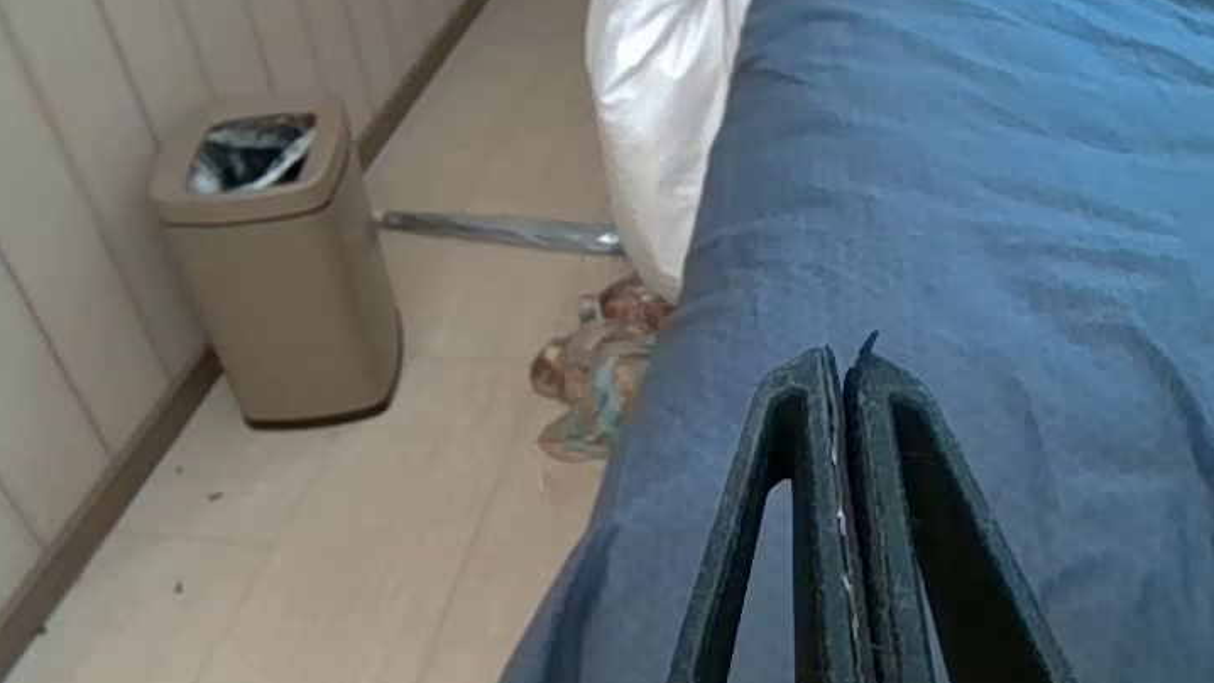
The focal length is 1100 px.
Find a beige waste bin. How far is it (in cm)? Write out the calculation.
Position in the image: (278, 247)
Edges: (234, 100), (317, 421)
Size in the image = sqrt((317 - 234)**2 + (421 - 100)**2) = 332 px
True size ~ 30.6 cm
Distance = focal length * true size / size in the image = 1100 * 30.6 / 332 = 101.4 cm
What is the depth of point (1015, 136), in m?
0.470
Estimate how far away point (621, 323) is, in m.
1.152
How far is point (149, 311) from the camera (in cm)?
99.9
